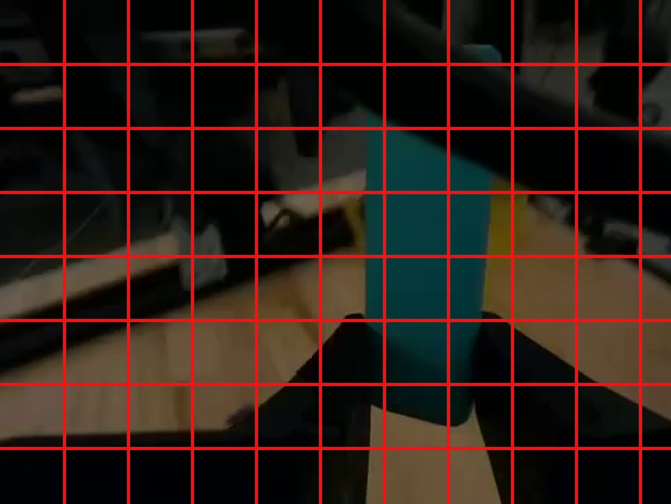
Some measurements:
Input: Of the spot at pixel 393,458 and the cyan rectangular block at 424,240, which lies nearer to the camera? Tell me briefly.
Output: I'd say the cyan rectangular block at 424,240.
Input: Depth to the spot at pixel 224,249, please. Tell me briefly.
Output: Approximately 541 millimeters.
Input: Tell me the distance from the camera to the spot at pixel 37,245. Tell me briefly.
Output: 2599 millimeters, roughly.
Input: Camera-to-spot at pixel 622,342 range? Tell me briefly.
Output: Approximately 372 millimeters.
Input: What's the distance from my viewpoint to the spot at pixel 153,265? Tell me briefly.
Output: About 598 millimeters.
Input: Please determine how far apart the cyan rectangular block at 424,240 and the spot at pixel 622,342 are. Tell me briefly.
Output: Around 381 millimeters.
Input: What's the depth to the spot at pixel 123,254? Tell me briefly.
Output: I'd say 640 millimeters.
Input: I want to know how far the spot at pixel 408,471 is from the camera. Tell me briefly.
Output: It's roughly 320 millimeters from the lens.
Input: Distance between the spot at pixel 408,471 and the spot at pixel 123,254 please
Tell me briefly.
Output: I get 489 millimeters.
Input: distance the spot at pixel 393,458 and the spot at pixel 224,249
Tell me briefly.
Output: Best guess: 312 millimeters.
